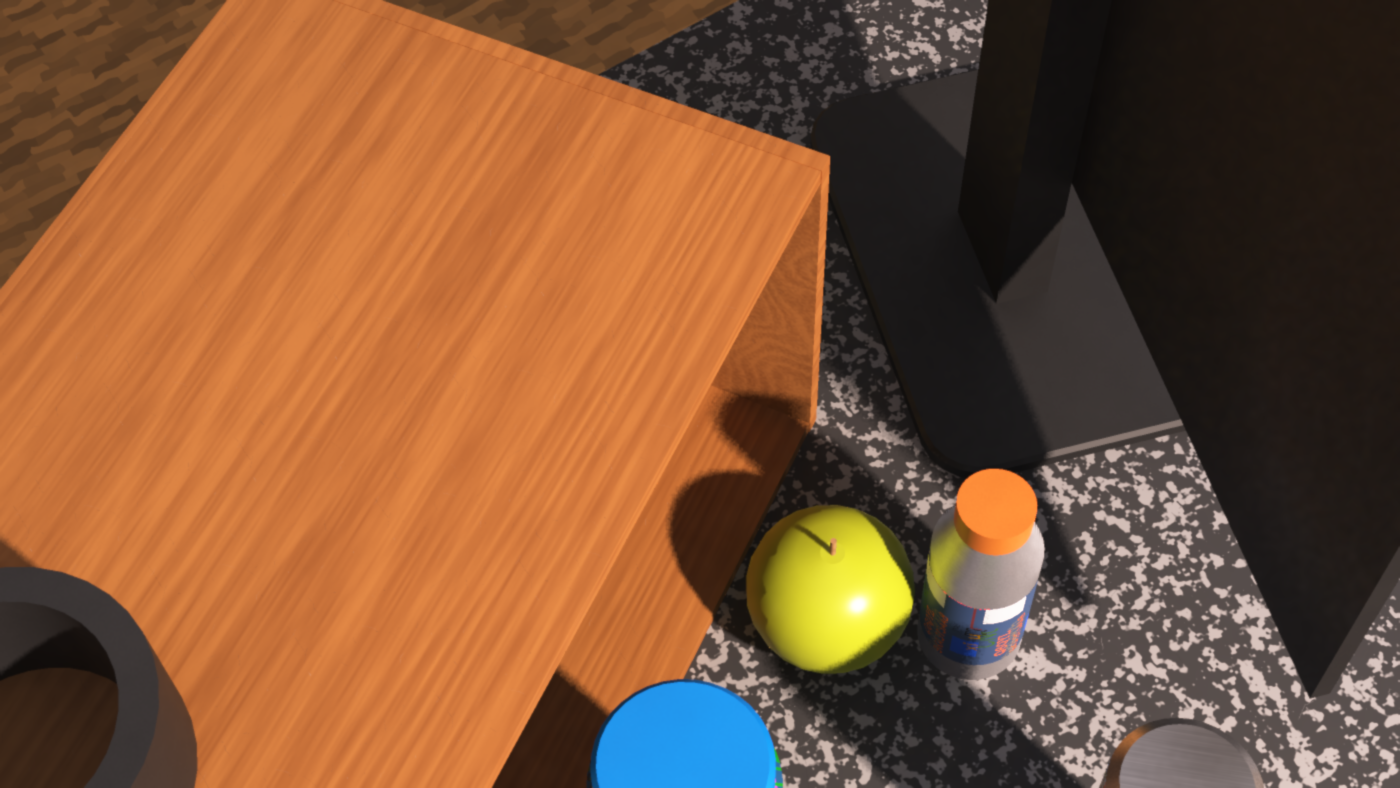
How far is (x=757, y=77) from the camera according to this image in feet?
3.318

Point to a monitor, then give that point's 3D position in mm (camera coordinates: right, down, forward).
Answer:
(1203,245), at (184, -54, 734)

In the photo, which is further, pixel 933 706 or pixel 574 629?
pixel 933 706

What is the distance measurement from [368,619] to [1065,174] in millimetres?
370

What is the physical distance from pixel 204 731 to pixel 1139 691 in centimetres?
39.3

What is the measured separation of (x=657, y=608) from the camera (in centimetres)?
84.8

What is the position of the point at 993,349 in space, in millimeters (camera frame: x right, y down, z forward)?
(133, -20, 910)

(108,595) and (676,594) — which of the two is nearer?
(108,595)

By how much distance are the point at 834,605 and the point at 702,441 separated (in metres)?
0.129

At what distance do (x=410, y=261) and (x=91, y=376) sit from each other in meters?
0.118

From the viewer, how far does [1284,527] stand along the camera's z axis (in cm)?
72.1

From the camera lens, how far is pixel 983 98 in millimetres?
868

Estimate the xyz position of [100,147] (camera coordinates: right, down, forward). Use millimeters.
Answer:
(-545, -224, 1830)

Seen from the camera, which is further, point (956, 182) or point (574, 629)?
point (956, 182)

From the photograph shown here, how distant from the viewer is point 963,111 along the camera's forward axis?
0.984 meters

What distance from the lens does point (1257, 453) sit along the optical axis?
729mm

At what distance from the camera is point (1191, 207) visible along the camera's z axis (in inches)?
29.00

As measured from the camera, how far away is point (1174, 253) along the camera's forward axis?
764 millimetres
